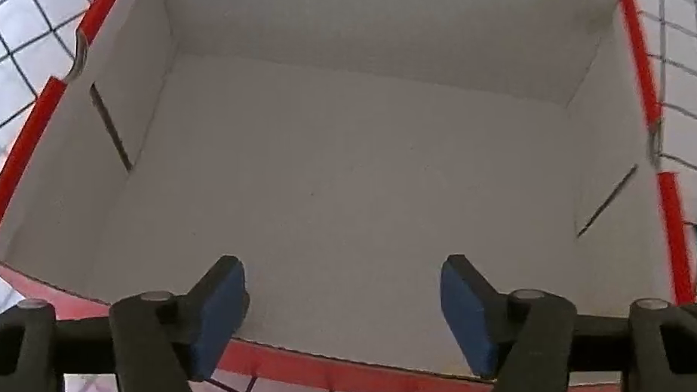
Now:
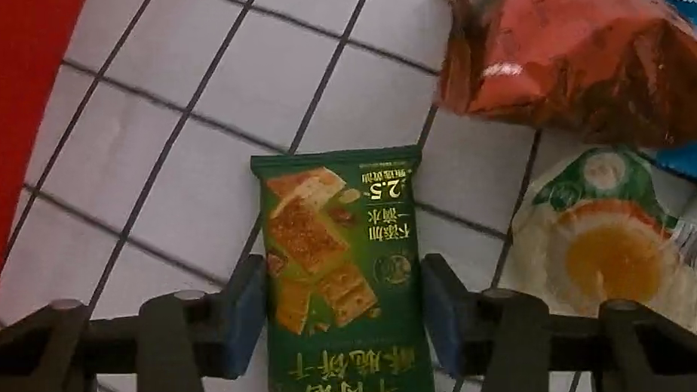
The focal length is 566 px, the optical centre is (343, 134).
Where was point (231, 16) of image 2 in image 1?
hidden
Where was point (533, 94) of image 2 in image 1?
out of view
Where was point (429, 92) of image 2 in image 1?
out of view
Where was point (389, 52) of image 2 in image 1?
out of view
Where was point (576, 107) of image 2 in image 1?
out of view
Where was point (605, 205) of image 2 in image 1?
out of view
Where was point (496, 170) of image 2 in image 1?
out of view
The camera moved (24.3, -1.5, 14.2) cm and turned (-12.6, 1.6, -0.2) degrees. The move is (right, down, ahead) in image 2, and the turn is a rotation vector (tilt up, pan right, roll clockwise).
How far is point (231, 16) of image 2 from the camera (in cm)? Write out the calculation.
Match in image 1: hidden, so can't triangulate
Depth by eye ≈ 20.0 cm
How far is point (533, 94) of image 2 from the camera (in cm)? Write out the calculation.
Match in image 1: out of view, so can't triangulate
Depth by eye ≈ 13.9 cm
